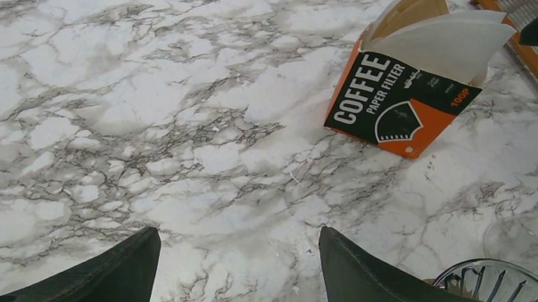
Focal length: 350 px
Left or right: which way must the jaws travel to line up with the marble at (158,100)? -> Left.
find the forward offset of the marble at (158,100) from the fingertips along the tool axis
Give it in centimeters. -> 31.0 centimeters.
